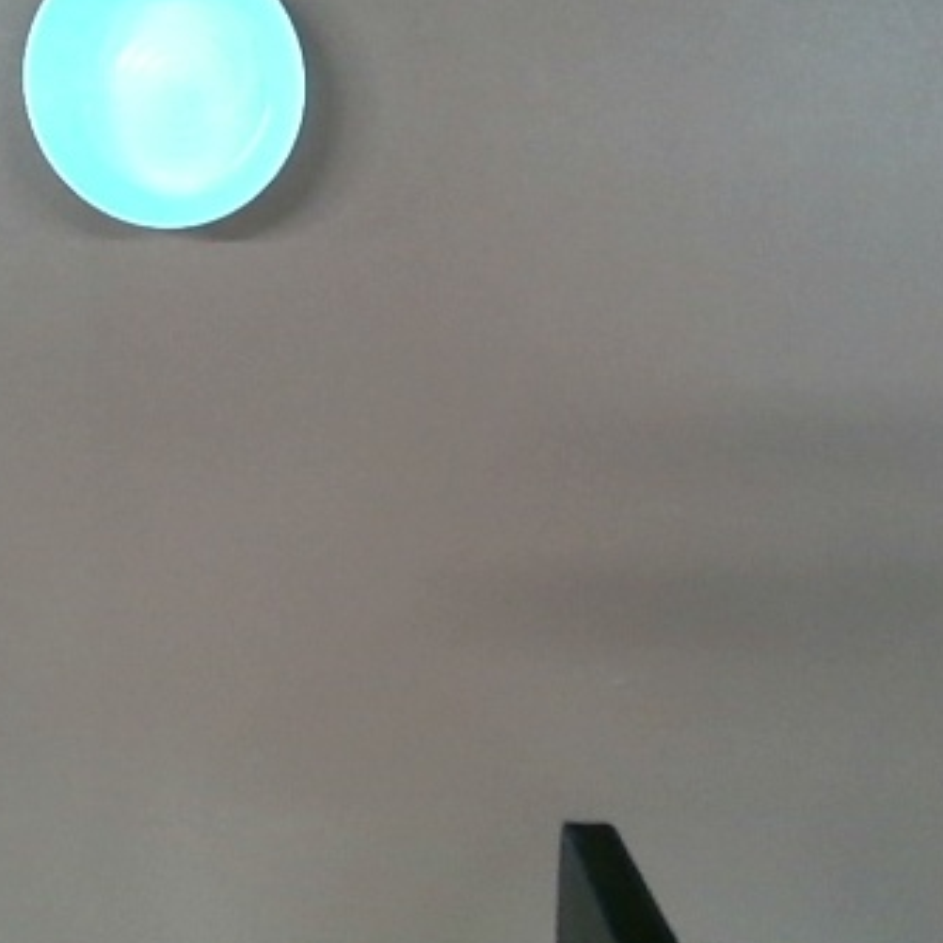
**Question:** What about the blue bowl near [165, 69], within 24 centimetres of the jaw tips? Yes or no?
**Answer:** No.

